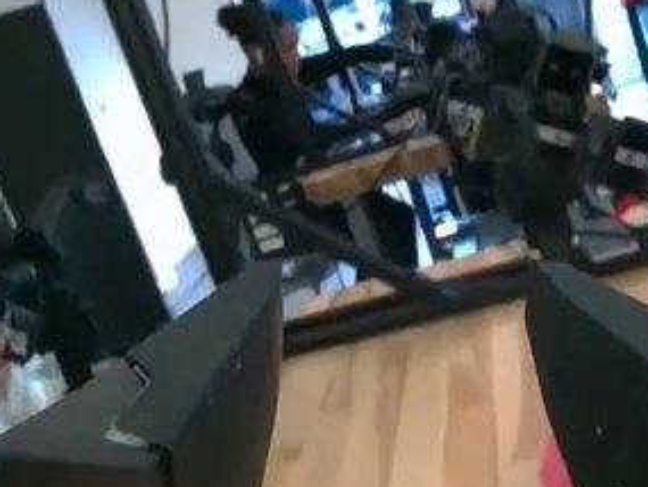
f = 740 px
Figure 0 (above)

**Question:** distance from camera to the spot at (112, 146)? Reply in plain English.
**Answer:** Approximately 3549mm.

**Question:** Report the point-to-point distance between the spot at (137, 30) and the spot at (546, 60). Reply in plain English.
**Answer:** Roughly 432mm in a straight line.

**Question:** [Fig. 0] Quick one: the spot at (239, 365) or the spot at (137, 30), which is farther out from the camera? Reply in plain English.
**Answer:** That would be the spot at (137, 30).

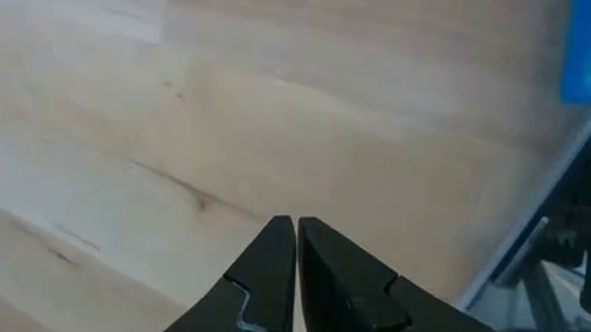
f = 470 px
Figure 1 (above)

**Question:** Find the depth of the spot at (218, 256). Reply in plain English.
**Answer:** 169mm, roughly.

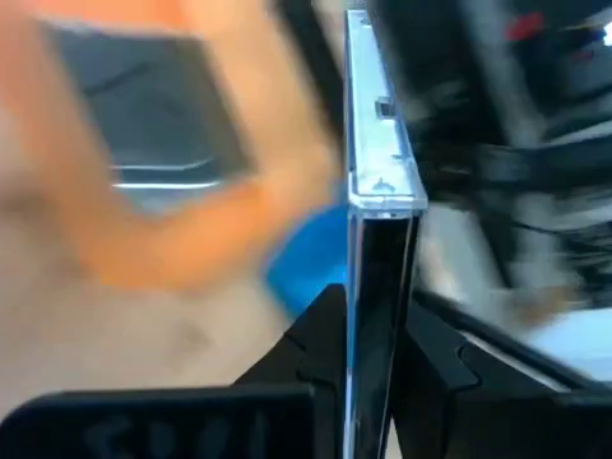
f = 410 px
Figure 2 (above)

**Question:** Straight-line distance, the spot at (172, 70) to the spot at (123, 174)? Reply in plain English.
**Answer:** Roughly 113mm in a straight line.

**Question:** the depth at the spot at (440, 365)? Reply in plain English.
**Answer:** 66mm from the camera.

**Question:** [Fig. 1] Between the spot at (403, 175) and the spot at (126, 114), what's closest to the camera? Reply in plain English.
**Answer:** The spot at (403, 175) is nearer the lens.

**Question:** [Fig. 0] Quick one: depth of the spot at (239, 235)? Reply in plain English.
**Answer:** Depth: 866mm.

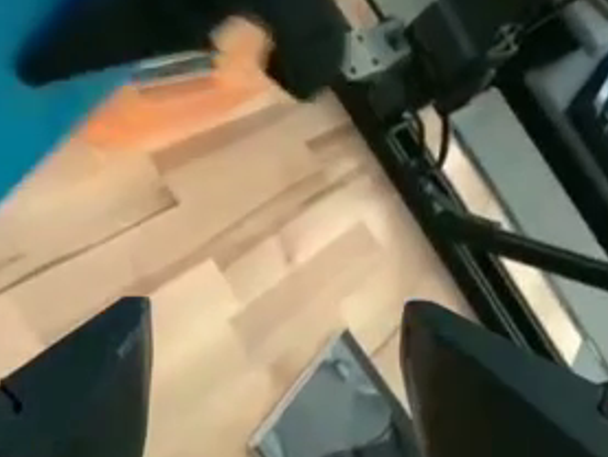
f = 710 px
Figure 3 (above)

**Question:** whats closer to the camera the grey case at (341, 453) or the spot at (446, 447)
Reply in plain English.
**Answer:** That would be the spot at (446, 447).

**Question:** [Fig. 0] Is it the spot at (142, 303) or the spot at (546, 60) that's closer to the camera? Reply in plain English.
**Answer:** I'd say the spot at (546, 60).

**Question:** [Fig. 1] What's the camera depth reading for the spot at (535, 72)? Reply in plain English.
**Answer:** 126mm from the camera.

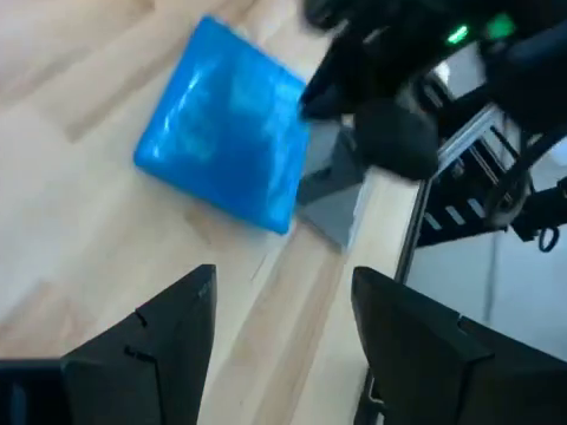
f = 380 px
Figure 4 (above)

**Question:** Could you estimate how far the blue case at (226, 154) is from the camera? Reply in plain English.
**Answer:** About 315mm.

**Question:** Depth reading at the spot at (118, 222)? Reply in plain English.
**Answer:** It's about 265mm away.

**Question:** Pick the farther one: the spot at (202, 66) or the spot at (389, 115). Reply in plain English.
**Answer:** That would be the spot at (202, 66).

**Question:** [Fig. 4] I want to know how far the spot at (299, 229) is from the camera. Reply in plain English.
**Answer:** The camera is 382mm from the spot at (299, 229).

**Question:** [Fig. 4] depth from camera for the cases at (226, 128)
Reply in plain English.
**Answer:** I'd say 320mm.

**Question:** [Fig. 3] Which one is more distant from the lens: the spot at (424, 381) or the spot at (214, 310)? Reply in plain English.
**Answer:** The spot at (214, 310) is the more distant one.

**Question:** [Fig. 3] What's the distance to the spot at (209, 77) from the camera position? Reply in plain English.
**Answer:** About 607mm from the camera.

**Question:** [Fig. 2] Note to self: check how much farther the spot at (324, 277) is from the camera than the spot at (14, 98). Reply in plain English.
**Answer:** It's 166mm deeper.

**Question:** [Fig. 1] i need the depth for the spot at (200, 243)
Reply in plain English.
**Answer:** Approximately 171mm.

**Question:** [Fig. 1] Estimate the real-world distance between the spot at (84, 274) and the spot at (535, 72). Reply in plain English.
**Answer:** Straight line: 181mm.

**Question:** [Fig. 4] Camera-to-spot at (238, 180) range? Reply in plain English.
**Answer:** Close to 317mm.

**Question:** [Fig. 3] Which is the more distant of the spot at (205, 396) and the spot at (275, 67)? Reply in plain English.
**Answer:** It would be the spot at (205, 396).

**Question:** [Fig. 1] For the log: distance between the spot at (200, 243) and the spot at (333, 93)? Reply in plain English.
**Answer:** About 73mm, straight-line.

